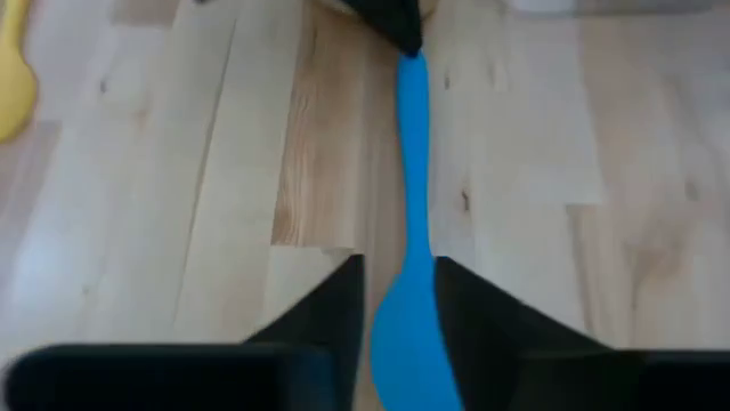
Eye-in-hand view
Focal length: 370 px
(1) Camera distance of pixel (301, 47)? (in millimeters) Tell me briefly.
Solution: Along the camera's viewing axis, pixel (301, 47) is 236 millimeters out.
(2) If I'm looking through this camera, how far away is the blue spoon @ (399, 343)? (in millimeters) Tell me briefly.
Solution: The estimated depth of the blue spoon @ (399, 343) from the camera is 176 millimeters.
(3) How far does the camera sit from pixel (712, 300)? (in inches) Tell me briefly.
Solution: Measured from the camera, pixel (712, 300) is 6.9 inches away.
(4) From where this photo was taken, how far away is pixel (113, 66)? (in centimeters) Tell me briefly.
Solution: The distance between the lens and pixel (113, 66) is 23.8 centimeters.
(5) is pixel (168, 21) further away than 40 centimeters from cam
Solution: no
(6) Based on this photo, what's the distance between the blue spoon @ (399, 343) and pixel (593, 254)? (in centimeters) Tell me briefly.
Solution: Going straight from the blue spoon @ (399, 343) to pixel (593, 254) covers 10.8 centimeters.
